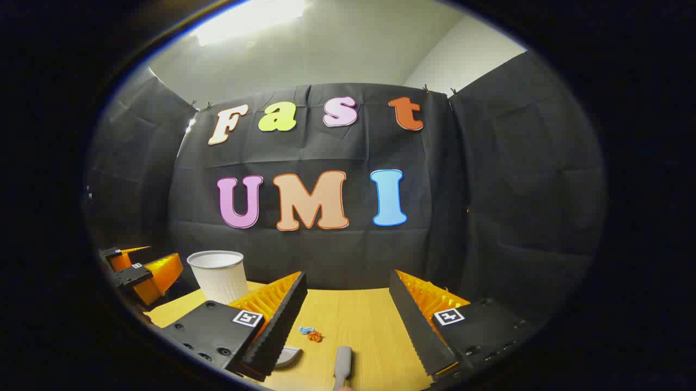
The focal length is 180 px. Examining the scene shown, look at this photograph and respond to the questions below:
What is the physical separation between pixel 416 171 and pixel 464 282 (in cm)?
64.4

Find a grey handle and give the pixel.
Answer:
[342, 366]

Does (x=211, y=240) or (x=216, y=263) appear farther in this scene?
(x=211, y=240)

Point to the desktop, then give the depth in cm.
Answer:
(359, 315), 51.6 cm

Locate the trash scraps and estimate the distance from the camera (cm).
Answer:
[309,330], 40.7 cm

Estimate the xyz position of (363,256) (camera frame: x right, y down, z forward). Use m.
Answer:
(0.081, 0.208, 0.735)

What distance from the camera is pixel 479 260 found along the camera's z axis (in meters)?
0.597

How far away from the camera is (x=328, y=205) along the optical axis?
2.389ft

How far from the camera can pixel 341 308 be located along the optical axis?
571 mm

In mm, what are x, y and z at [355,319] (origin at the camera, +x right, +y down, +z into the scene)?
(38, 397, 486)

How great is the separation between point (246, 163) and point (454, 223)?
1011 mm

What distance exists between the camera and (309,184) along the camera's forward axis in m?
0.727

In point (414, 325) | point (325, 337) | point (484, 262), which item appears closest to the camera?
point (414, 325)

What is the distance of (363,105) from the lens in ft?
2.277

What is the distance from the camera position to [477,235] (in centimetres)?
62.7

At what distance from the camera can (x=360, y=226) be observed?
2.396 feet

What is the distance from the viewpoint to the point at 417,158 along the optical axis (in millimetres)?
711

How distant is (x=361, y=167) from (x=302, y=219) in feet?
1.138

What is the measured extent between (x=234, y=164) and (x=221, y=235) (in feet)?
1.320

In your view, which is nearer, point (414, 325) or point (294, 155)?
point (414, 325)

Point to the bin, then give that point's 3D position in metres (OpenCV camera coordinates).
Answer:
(217, 274), at (-0.356, 0.198, 0.380)
